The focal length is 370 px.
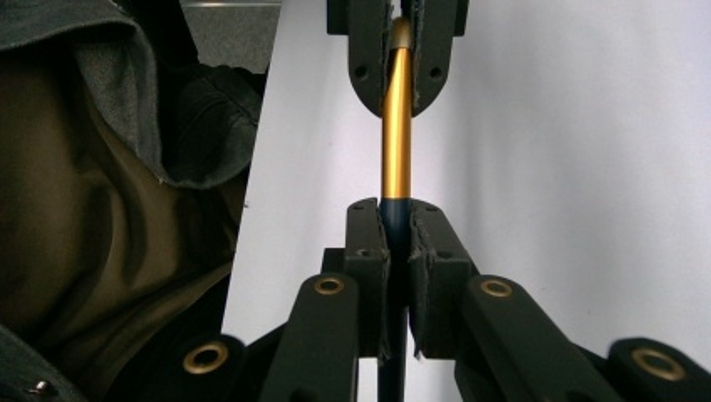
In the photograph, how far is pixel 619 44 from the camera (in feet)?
0.710

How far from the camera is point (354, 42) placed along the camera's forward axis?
0.074 metres

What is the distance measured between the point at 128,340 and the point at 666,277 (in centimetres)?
34.5

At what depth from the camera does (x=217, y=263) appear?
1.037ft

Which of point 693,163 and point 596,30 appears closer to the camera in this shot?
point 693,163

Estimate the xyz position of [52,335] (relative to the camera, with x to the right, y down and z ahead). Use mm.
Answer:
(-211, 94, 252)

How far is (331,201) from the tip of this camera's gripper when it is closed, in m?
0.089

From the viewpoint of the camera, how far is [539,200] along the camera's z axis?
0.188 metres

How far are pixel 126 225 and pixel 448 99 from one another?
245 millimetres

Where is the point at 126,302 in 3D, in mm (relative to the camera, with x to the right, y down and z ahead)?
(-171, 76, 271)

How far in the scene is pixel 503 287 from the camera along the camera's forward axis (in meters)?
0.064

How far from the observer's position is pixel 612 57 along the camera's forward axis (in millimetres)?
214

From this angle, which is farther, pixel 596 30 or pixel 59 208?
pixel 59 208

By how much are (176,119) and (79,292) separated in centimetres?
14.5

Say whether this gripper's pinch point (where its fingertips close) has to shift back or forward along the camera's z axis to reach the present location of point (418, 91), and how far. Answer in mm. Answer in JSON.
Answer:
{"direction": "back", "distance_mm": 37}

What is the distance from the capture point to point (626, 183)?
18.6 centimetres

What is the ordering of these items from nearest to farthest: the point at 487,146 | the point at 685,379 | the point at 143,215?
the point at 685,379, the point at 487,146, the point at 143,215

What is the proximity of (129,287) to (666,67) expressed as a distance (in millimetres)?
380

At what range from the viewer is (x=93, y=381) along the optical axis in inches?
10.39

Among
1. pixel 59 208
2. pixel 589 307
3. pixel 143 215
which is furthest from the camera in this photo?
pixel 143 215

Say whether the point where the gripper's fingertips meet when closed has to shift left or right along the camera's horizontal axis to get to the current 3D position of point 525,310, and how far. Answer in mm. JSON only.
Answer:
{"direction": "right", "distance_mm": 18}

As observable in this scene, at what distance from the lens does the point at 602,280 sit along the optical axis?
0.171m

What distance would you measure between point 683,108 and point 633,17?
0.067m

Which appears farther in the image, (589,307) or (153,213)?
(153,213)

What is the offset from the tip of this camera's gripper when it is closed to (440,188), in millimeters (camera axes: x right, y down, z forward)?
(37, -13, 82)

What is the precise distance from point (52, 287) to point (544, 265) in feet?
1.008

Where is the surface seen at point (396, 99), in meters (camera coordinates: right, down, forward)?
(0.009, -0.021, 0.075)
